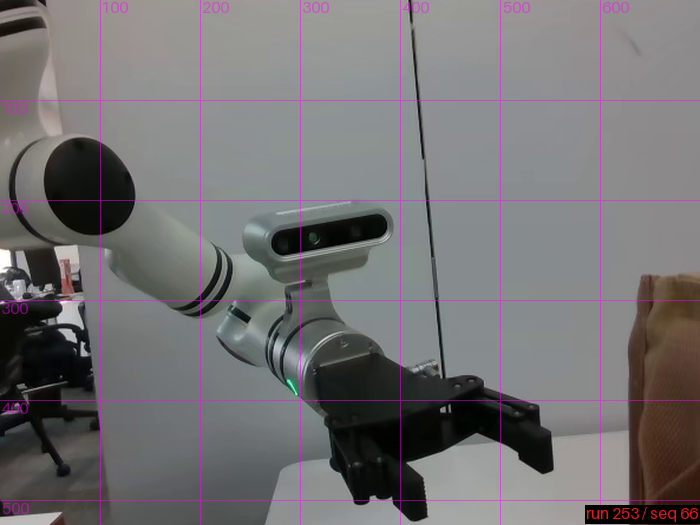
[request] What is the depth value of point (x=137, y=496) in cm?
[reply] 87.4
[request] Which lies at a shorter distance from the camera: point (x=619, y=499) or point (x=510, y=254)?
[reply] point (x=619, y=499)
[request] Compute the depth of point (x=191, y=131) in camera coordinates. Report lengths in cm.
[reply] 82.2
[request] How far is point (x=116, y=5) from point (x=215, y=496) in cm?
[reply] 58.2
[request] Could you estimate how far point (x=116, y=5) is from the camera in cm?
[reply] 80.7
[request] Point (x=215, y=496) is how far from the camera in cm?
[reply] 87.1
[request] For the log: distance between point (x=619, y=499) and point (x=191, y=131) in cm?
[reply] 59.0
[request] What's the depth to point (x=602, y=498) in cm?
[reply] 67.7
